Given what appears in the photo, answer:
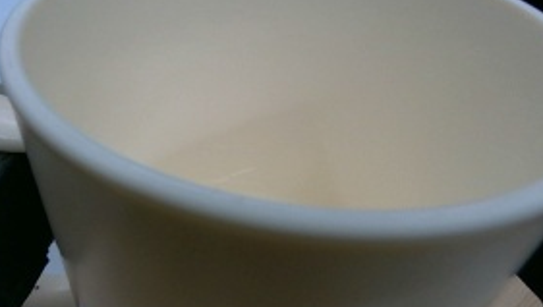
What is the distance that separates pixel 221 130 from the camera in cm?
13.6

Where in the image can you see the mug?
(306,147)

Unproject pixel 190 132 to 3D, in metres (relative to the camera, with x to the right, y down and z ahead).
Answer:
(-0.025, -0.007, 0.129)

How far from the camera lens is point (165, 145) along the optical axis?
4.86 inches

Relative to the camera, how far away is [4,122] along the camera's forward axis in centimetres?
7.0

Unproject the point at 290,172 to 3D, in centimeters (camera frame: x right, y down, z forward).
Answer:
(0.6, 0.6, 14.5)

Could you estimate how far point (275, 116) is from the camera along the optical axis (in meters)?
0.140

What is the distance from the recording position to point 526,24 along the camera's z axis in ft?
0.288

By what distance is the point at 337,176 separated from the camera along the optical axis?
139 mm

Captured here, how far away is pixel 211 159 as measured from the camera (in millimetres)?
138

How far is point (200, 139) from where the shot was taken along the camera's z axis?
0.133 metres
